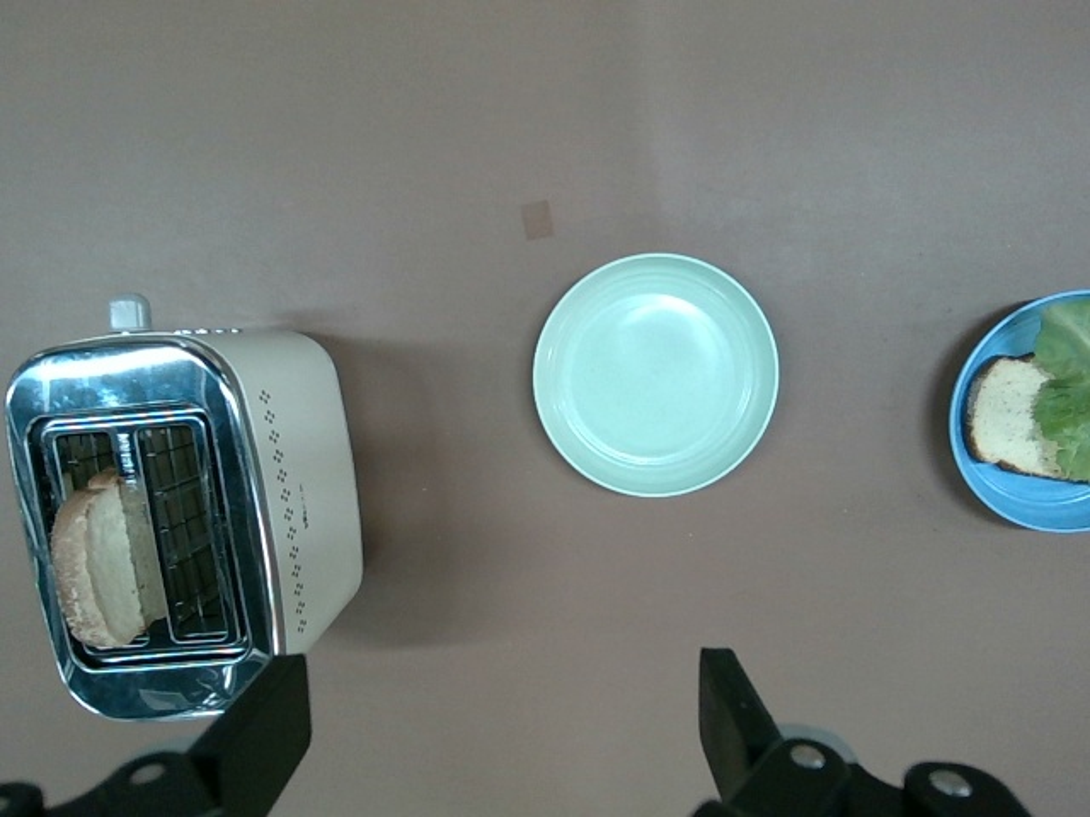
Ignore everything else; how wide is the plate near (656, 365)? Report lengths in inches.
7.8 in or so.
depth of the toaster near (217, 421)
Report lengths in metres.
It's 0.391 m away.
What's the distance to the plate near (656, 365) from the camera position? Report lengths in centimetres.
The plate near (656, 365) sits about 55.1 cm away.
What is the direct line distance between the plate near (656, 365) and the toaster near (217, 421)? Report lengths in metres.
They're about 0.331 m apart.
